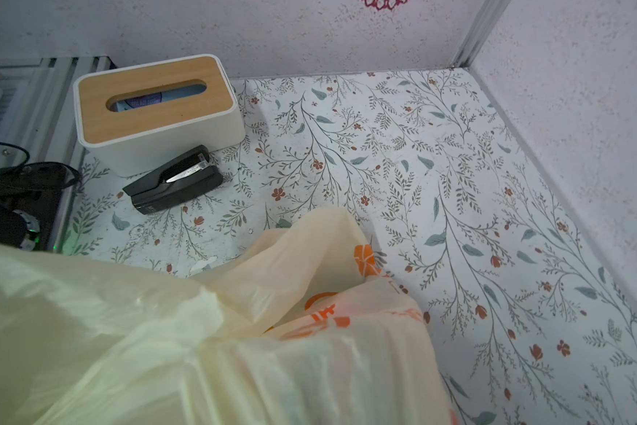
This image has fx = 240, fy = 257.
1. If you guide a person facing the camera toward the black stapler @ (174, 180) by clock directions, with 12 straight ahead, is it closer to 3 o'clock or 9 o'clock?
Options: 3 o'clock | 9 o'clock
3 o'clock
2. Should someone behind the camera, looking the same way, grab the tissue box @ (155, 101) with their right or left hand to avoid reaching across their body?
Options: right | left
left
